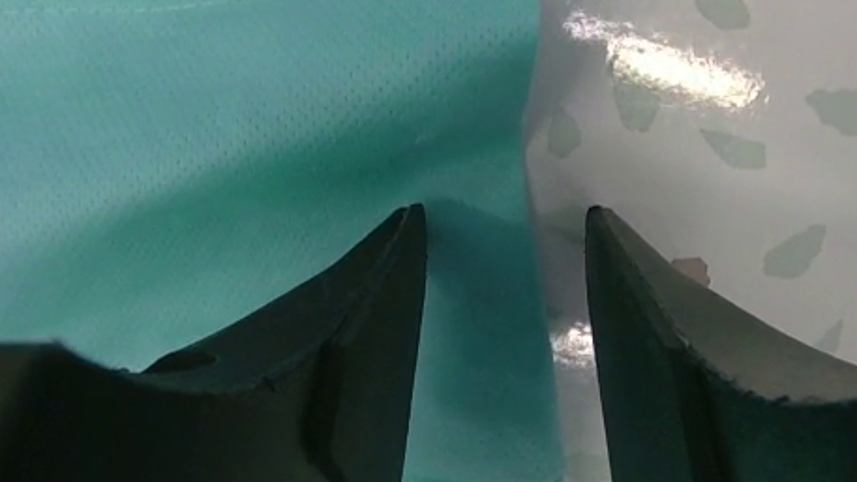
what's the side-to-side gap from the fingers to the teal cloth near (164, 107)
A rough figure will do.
left: 62 millimetres

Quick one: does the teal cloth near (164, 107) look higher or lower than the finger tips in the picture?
higher

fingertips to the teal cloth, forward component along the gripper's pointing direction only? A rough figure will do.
around 8 millimetres

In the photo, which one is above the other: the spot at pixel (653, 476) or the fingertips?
the fingertips

